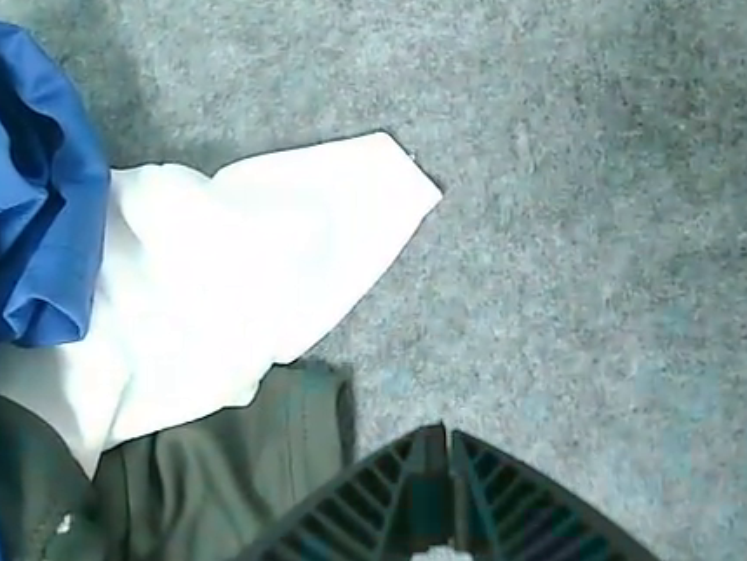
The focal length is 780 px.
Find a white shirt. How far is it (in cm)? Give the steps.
Position in the image: (234, 290)
Edges: (58, 430), (318, 144)
Size in pixels = sqrt((318 - 58)**2 + (430 - 144)**2) = 387 px
Physical size ~ 12.0 cm
Depth = focal length * physical size / size in pixels = 780 * 12.0 / 387 = 24.2 cm
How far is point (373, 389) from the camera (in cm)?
27.0
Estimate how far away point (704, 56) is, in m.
0.255
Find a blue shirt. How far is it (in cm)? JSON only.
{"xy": [9, 159], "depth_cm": 22.5}
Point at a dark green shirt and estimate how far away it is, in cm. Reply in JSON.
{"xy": [166, 504], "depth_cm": 25.8}
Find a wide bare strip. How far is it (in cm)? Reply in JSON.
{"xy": [671, 246], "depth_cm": 25.9}
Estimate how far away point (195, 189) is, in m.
0.254
